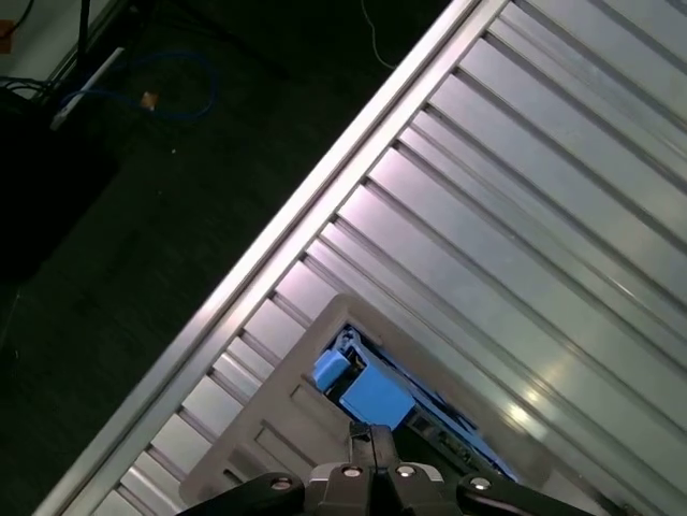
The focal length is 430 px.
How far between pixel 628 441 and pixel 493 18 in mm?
359

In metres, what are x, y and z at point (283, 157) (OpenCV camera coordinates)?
(-0.164, -0.288, 1.157)

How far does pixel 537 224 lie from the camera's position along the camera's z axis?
1.119 ft

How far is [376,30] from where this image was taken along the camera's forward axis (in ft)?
3.865

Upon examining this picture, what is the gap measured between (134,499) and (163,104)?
1.107 metres

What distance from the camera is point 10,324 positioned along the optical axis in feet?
3.786

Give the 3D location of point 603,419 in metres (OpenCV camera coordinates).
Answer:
(0.206, 0.124, 0.332)

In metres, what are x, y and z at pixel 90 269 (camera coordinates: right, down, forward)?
(-0.693, 0.016, 1.153)

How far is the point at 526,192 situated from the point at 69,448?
1316mm

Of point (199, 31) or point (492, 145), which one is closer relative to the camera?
point (492, 145)

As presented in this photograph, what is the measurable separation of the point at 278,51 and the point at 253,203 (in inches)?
17.29

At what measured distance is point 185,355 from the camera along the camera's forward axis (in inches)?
13.51

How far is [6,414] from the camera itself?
1.147m

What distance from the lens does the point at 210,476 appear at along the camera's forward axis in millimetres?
326

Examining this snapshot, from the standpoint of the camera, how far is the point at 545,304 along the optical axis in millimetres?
337

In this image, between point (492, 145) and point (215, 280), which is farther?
point (215, 280)

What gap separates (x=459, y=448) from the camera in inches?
7.30

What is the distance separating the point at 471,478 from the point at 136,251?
1.208 m

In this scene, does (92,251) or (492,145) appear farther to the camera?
(92,251)

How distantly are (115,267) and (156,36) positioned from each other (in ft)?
2.175

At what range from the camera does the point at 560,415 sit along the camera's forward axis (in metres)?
0.334
